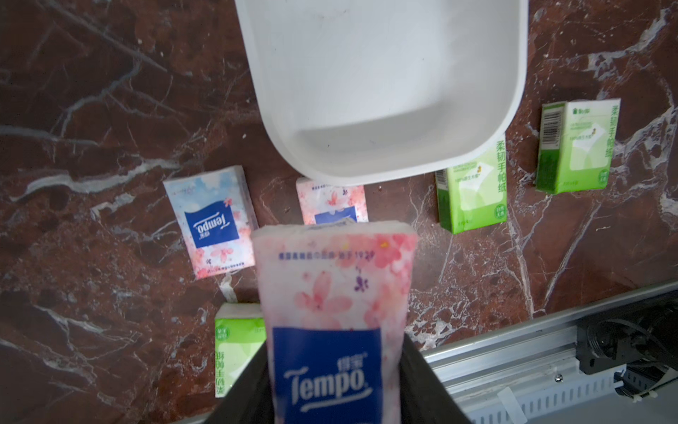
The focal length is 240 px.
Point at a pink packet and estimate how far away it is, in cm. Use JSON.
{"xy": [333, 271], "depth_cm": 6.6}
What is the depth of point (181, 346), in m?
0.224
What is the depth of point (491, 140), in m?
0.152
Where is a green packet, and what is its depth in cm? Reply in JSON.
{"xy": [471, 184], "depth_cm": 19.7}
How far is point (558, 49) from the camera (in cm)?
21.4
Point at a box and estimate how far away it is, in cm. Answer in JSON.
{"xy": [577, 131], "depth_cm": 20.0}
